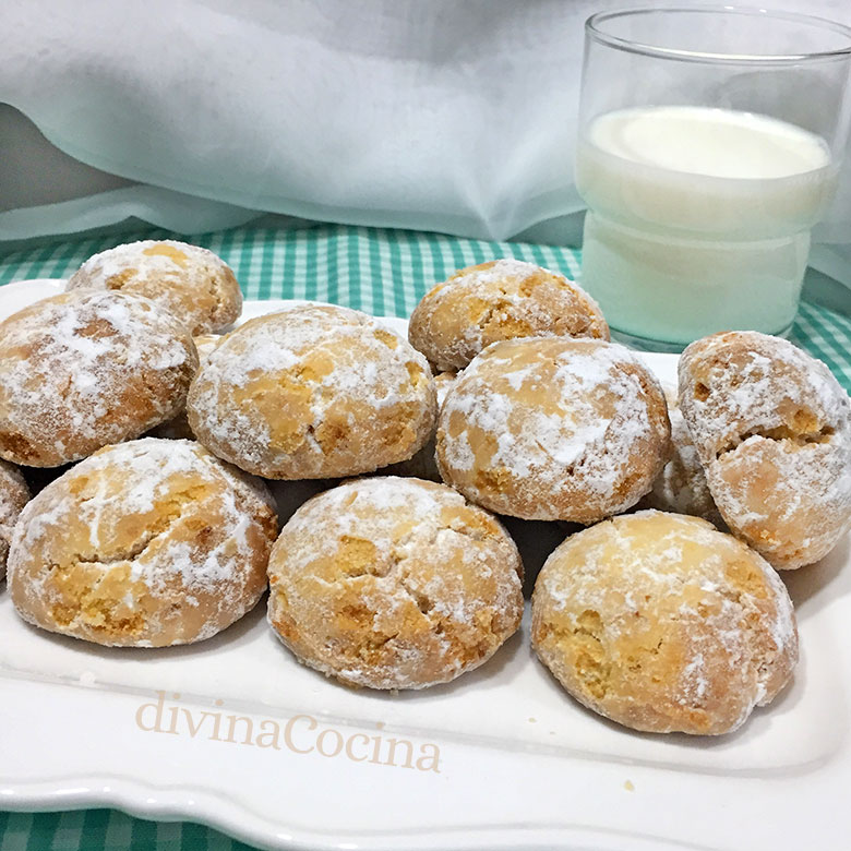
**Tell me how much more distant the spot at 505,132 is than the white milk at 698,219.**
15.9 cm

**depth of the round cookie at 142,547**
27.3 cm

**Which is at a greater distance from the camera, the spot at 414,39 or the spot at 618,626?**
the spot at 414,39

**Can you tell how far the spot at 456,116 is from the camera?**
56.7 cm

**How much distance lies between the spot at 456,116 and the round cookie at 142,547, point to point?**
33.5 cm

